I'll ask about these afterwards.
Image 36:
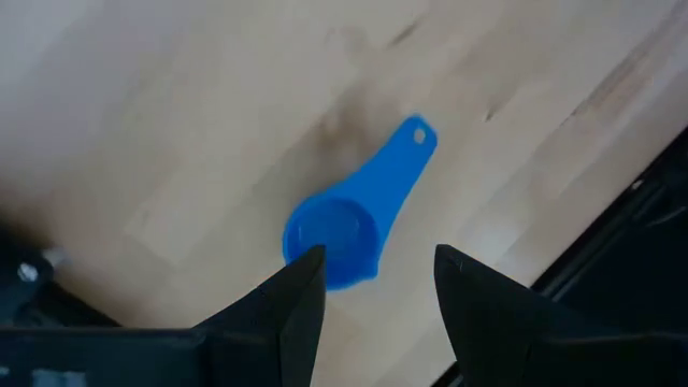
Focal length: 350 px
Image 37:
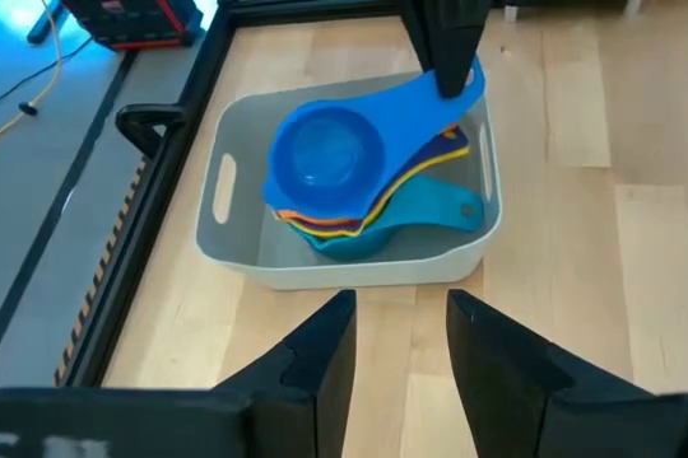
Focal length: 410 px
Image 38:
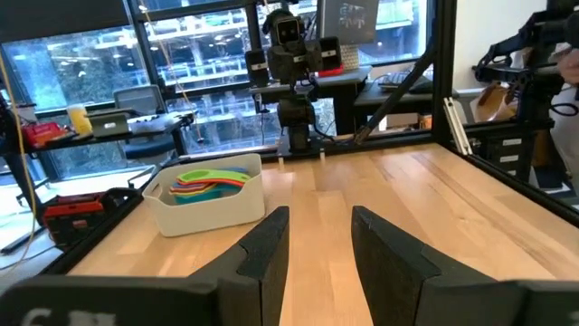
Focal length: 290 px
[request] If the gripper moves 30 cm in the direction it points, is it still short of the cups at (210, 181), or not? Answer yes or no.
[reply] Yes
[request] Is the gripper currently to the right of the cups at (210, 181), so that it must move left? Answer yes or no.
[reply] Yes
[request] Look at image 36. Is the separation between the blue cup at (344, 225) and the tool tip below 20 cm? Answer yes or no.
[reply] Yes
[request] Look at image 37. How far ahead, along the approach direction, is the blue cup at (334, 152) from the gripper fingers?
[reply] 18.3 cm
